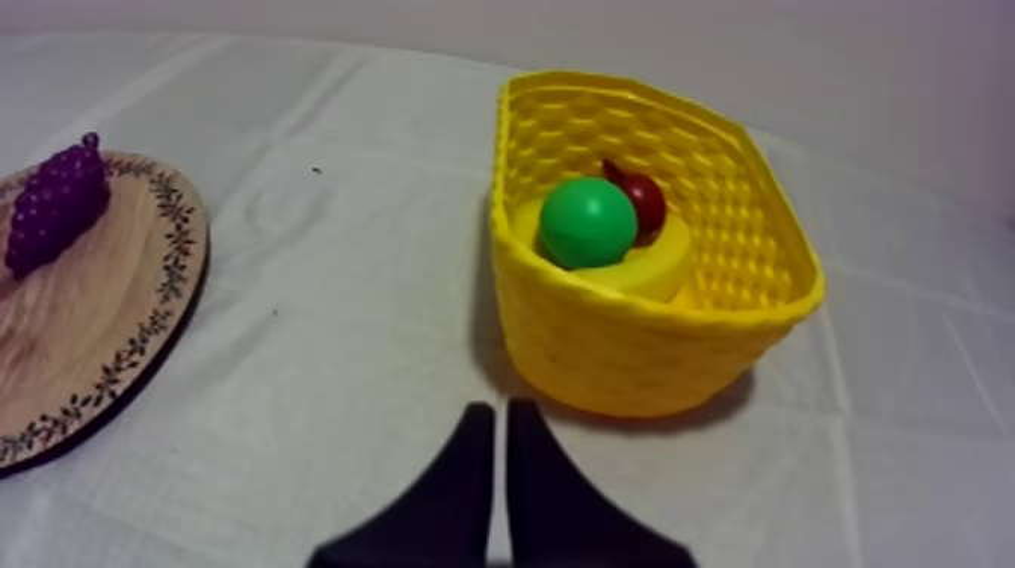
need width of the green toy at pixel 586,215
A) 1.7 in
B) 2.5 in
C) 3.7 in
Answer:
B) 2.5 in
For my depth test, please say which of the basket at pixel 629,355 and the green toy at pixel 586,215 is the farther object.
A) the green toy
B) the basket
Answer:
A) the green toy
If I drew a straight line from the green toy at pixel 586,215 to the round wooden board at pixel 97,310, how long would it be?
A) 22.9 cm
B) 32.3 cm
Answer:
B) 32.3 cm
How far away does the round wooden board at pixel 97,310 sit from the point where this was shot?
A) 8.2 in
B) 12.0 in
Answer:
B) 12.0 in
